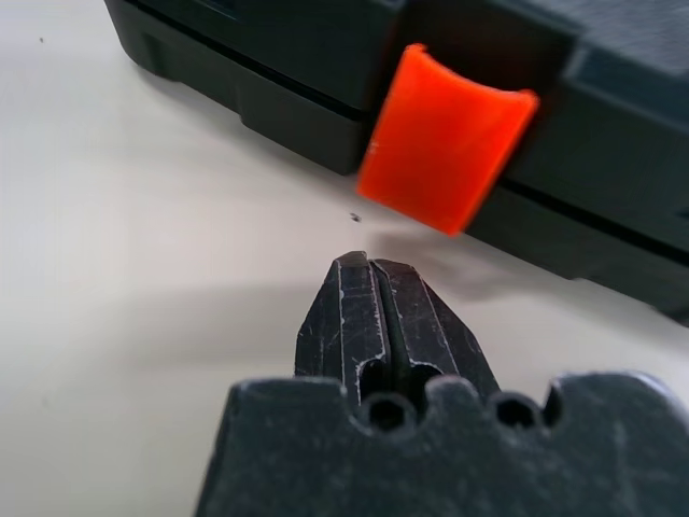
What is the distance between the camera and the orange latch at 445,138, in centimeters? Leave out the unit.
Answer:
9.6
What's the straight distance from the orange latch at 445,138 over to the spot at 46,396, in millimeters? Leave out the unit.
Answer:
106
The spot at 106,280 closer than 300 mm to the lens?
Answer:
Yes.
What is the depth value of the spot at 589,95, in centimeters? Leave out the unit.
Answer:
8.4
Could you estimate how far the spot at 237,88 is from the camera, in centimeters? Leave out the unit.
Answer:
12.7
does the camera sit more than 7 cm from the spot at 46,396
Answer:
Yes.
